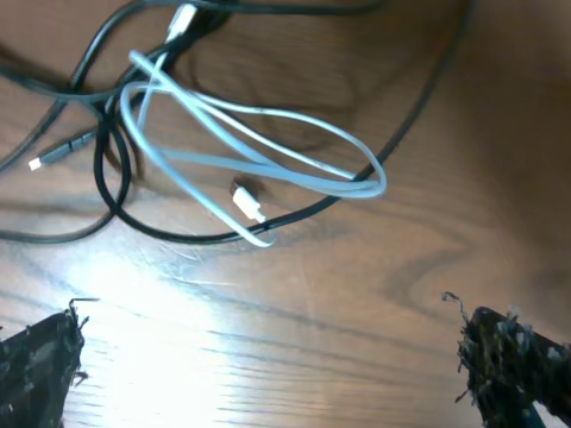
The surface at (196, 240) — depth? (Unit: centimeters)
About 22.9 centimetres.
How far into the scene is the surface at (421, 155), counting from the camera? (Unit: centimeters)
About 24.4 centimetres.
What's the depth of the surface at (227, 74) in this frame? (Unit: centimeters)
About 22.0 centimetres.
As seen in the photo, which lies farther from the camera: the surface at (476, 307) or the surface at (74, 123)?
The surface at (476, 307).
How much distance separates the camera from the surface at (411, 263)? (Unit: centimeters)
About 25.2 centimetres.
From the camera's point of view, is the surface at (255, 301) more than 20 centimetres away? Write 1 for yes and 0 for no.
1
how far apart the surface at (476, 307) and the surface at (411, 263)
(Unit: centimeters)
About 5.7 centimetres.
